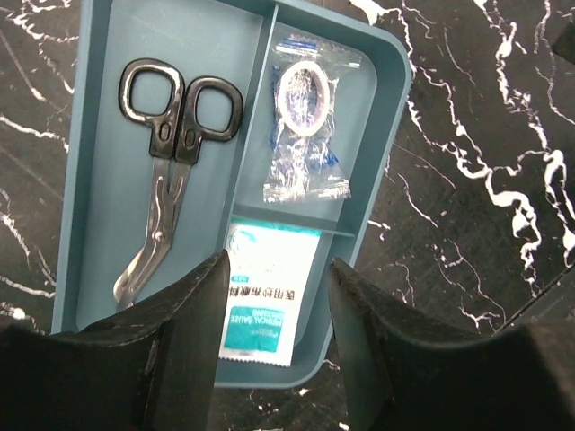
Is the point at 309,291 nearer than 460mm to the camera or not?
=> yes
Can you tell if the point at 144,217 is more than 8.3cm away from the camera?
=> yes
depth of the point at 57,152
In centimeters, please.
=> Roughly 17.8cm from the viewpoint.
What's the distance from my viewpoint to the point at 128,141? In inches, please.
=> It's roughly 7.2in from the lens.
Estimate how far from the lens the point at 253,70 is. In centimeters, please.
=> Around 18.6cm.
